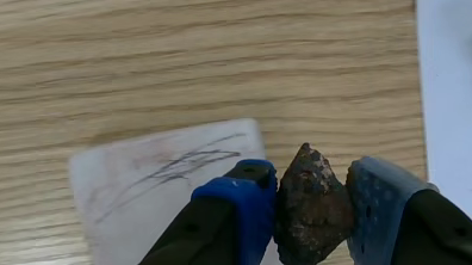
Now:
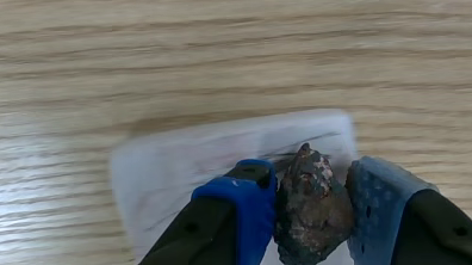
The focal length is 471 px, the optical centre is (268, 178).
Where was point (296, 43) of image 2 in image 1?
[214, 68]
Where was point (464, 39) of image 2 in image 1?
[349, 59]
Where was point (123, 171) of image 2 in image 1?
[78, 170]
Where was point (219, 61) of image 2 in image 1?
[156, 84]
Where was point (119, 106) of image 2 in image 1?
[81, 123]
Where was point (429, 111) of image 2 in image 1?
[330, 120]
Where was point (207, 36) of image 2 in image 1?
[146, 65]
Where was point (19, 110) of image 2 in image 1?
[6, 128]
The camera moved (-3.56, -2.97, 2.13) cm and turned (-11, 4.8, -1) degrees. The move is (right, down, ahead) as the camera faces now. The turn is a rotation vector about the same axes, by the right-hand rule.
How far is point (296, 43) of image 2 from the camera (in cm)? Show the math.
Same point in image 1: (214, 68)
Lens distortion: small
Corrected for the turn = (214, 68) rotated by (11, -4.8, 1) degrees = (171, -37)
Parallax in x = 171 - 296 = -125 px
Pixels from centre = 171 - 268 = -97 px
Depth = (focal length × move right - pixels from centre × move ahead) / parallax = (471 × (-3.56) - (-97) × 2.13) / (-125) = (-1676.76 - (-206.61)) / (-125) = -1470.15 / (-125) = 11.8 cm
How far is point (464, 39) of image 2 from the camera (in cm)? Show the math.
Same point in image 1: (349, 59)
Lens distortion: small
Corrected for the turn = (349, 59) rotated by (11, -4.8, 1) degrees = (316, -40)
Parallax in x = 316 - 464 = -148 px
Pixels from centre = 316 - 268 = 48 px
Depth = (focal length × move right - pixels from centre × move ahead) / parallax = (471 × (-3.56) - 48 × 2.13) / (-148) = (-1676.76 - 102.24) / (-148) = -1779 / (-148) = 12.0 cm
